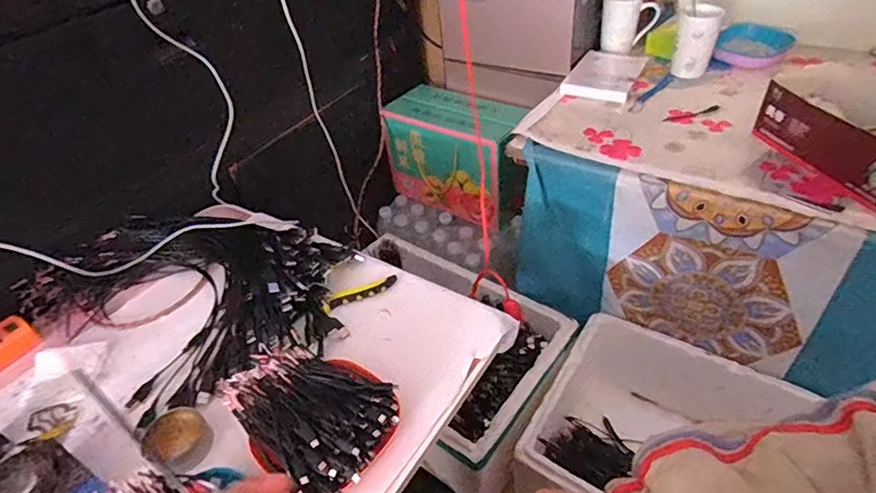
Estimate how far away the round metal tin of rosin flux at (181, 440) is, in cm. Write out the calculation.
Endpoints: (150, 461), (203, 416)
Physical size ≈ 7.4 cm
Size in the image = √((203 − 150)² + (461 − 416)²) = 70 px
Focal length ≈ 510 px
Depth = focal length × physical size ÷ size in the image = 510 × 7.4 ÷ 70 = 53.9 cm
